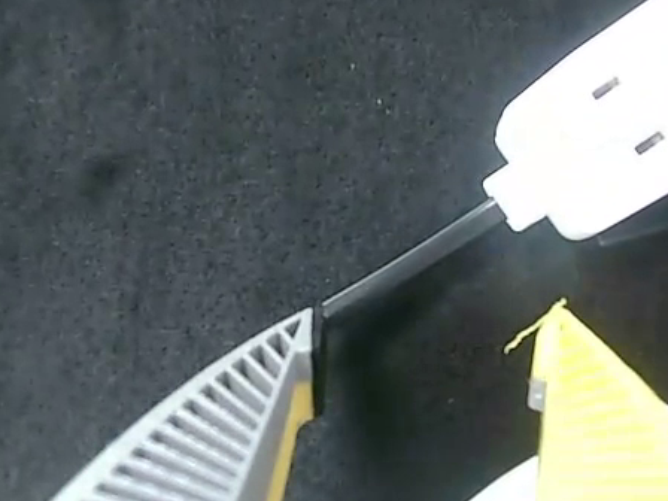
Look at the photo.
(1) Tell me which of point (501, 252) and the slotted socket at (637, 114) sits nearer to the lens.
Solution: The slotted socket at (637, 114)
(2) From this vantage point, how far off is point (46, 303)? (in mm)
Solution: About 149mm
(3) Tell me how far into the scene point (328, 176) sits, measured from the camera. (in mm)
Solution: About 142mm
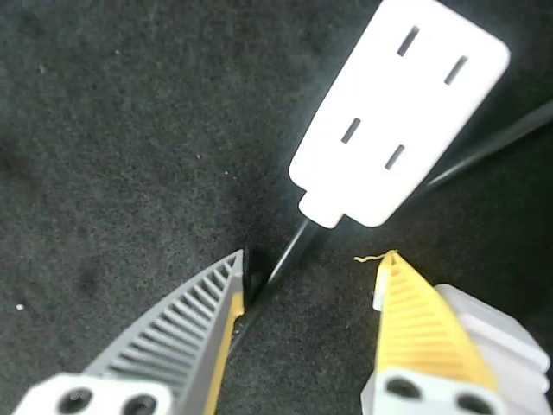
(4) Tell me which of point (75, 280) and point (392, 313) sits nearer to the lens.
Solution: Point (392, 313)
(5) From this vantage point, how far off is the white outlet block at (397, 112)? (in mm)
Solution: About 90mm
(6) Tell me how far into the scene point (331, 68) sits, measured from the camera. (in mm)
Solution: About 106mm
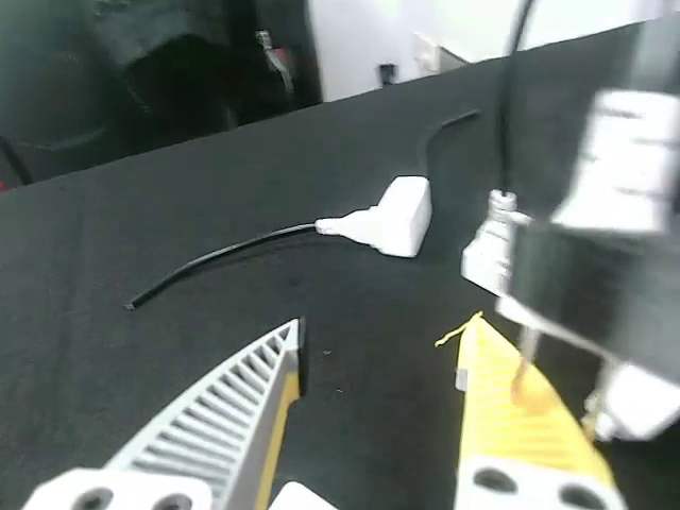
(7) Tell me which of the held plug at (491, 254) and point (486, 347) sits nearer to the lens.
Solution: Point (486, 347)
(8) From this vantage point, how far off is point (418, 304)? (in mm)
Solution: About 265mm
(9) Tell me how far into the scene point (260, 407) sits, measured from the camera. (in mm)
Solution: About 94mm
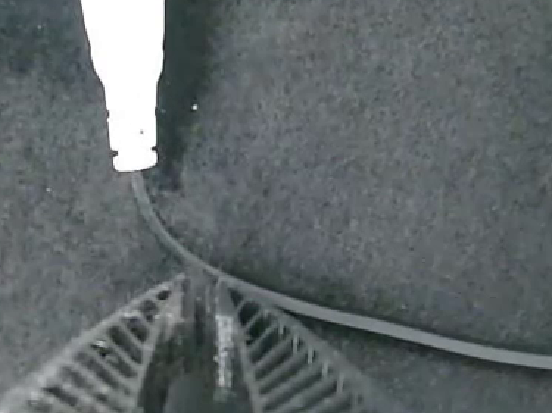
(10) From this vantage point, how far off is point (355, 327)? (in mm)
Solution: About 137mm
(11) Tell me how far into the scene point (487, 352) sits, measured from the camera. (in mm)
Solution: About 140mm
